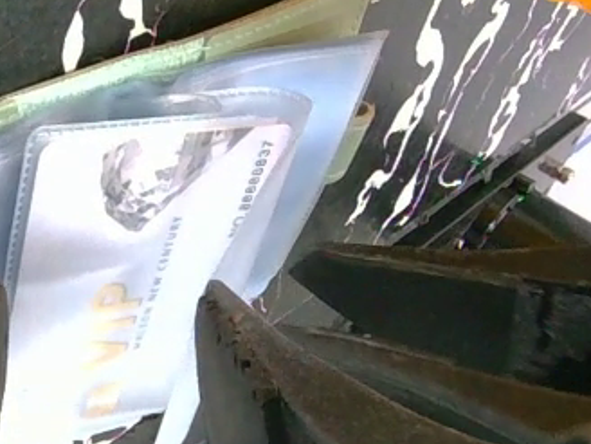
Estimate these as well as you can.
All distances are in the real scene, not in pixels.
1. The spot at [404, 237] and the spot at [116, 309]: distance? No need to be exact. Tell me briefly.
Around 9 inches.
2. The spot at [22, 6] and the spot at [227, 244]: distance? No need to be exact. Tell me briefly.
Around 3 inches.
3. The spot at [512, 244] and the spot at [132, 370]: distance? No need to be exact. Tell me briefly.
Around 11 inches.
